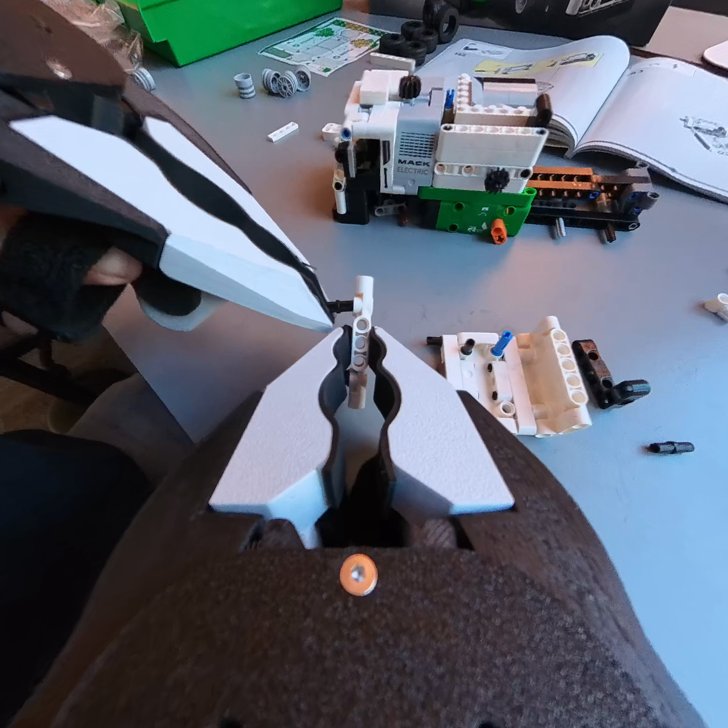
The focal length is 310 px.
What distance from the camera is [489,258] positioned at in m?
0.206

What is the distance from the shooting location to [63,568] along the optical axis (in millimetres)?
133

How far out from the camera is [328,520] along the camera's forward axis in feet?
0.443

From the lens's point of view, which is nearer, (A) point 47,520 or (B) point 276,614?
(B) point 276,614

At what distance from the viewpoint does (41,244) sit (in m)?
0.090

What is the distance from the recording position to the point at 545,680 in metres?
0.039

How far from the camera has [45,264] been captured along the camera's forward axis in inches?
3.62

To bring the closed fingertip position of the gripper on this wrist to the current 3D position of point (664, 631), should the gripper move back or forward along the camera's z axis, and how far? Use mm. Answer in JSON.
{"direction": "back", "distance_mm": 38}

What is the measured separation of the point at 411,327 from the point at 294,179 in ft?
0.570

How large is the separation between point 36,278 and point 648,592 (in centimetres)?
24.3

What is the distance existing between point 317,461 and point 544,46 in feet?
1.776

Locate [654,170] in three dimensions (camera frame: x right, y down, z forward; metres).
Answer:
(0.232, -0.155, 0.244)

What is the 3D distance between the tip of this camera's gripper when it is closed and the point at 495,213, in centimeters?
13.0

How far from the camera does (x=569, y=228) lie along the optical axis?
0.714 ft

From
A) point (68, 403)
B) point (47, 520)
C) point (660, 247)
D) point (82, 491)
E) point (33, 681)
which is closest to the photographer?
point (33, 681)

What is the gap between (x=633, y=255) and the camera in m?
0.203

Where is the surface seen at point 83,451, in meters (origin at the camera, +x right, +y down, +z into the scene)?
(-0.180, 0.056, 0.196)

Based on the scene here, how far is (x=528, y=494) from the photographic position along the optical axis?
66 millimetres

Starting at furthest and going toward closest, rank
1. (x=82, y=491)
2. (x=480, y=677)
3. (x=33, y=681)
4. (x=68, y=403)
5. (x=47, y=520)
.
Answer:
(x=68, y=403)
(x=82, y=491)
(x=47, y=520)
(x=33, y=681)
(x=480, y=677)

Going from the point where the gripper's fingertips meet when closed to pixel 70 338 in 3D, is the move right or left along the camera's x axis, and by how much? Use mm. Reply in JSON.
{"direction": "left", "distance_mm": 102}

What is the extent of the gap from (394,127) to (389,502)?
0.190m

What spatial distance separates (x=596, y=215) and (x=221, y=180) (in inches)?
9.26

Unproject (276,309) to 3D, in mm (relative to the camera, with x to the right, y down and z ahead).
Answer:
(-34, -21, 118)

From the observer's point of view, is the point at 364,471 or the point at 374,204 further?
the point at 374,204

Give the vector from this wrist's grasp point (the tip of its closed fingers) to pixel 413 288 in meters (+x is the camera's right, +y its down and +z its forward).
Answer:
(0.032, -0.034, 0.044)

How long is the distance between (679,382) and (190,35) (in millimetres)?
565

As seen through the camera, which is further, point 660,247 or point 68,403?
point 68,403
